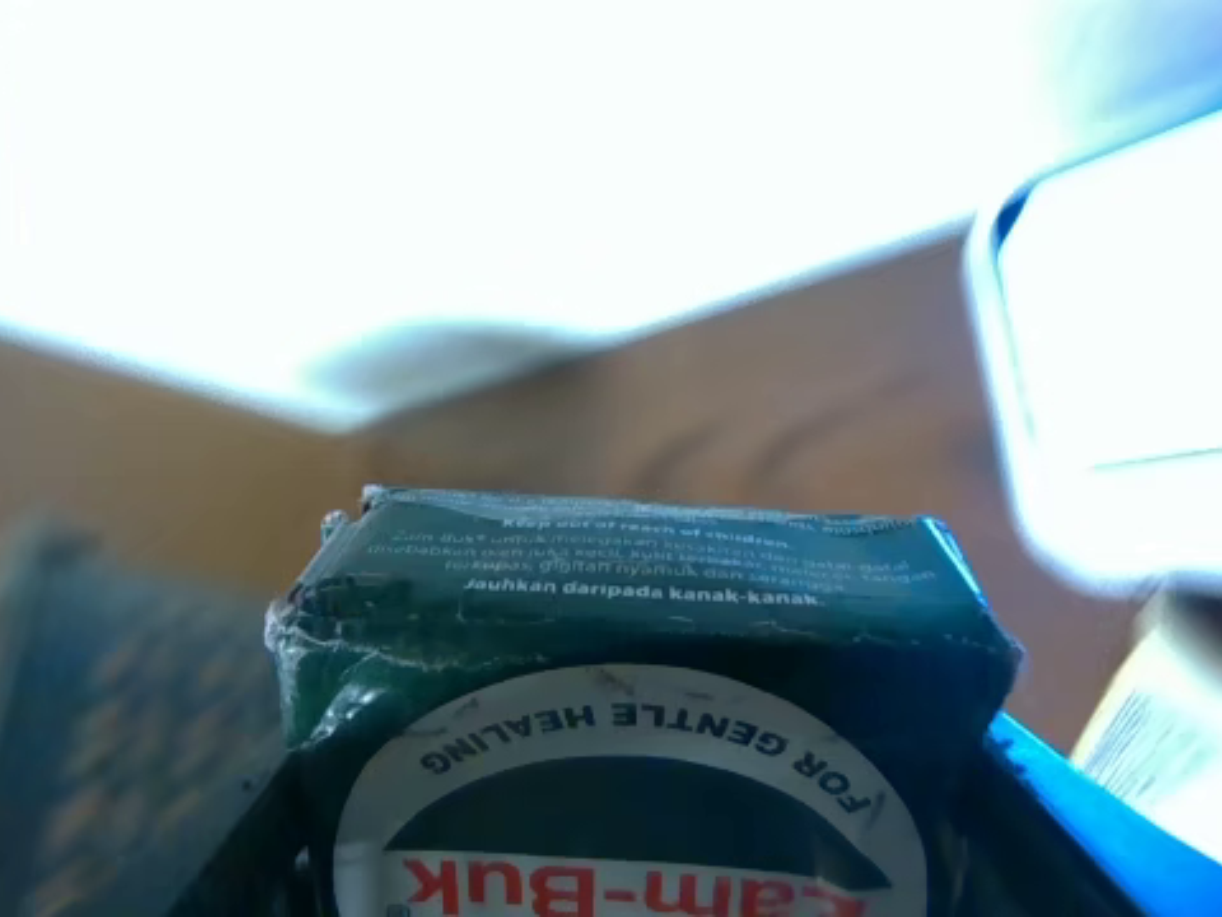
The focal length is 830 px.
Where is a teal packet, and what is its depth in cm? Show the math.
Location: (642, 704)
Edges: (283, 703), (999, 703)
Size in pixels = 999 - 283 = 716 px
Physical size ≈ 5.9 cm
Depth = focal length · physical size / size in pixels = 830 · 5.9 / 716 = 6.8 cm
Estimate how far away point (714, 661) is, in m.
0.065
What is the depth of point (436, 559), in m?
0.074
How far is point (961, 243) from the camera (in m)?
0.348
